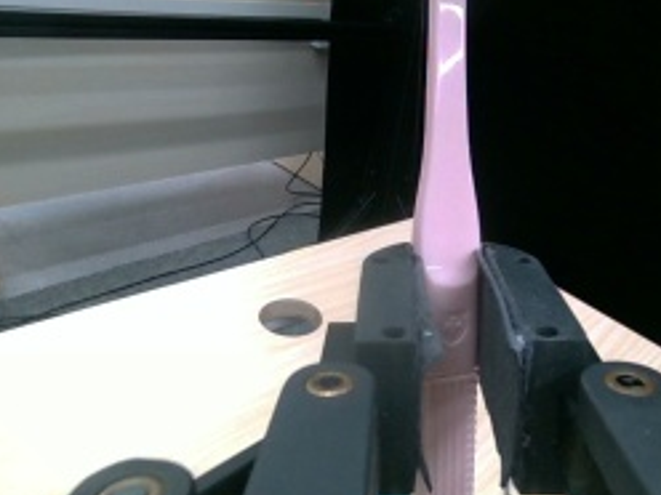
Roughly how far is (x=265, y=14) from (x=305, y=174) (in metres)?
1.19

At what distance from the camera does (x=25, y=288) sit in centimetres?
150.8

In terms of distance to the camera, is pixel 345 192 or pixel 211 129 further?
pixel 211 129

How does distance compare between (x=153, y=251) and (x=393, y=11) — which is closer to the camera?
(x=393, y=11)

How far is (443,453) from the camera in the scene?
0.298 ft

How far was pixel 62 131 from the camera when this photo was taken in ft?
4.52

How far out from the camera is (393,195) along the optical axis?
59.98 inches

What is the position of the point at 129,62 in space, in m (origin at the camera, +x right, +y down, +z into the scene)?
(-0.458, -0.427, 1.391)

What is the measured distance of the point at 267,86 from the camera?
5.441 feet

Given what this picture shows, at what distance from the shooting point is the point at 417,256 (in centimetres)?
9.1

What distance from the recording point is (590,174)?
3.922 feet

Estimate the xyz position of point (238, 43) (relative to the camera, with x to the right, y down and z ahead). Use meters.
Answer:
(-0.234, -0.529, 1.541)

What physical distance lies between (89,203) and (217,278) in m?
1.54

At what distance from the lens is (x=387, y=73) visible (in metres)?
1.34

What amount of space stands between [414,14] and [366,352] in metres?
1.35

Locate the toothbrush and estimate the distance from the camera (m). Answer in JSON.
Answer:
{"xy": [446, 187], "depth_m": 0.088}

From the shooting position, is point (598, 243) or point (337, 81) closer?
point (598, 243)

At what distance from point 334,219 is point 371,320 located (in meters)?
1.44
